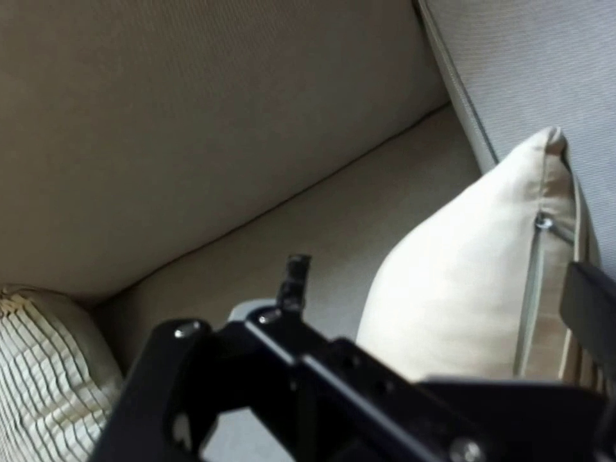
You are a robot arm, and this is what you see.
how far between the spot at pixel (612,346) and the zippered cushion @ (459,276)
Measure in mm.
Close to 78 millimetres.
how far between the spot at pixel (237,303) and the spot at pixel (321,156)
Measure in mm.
Close to 238 millimetres.
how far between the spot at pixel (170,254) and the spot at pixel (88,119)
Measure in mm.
Close to 309 millimetres.
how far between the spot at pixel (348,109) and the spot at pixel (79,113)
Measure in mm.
Close to 254 millimetres.
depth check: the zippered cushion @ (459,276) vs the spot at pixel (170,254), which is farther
That would be the spot at pixel (170,254).
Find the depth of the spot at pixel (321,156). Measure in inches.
22.0 inches.
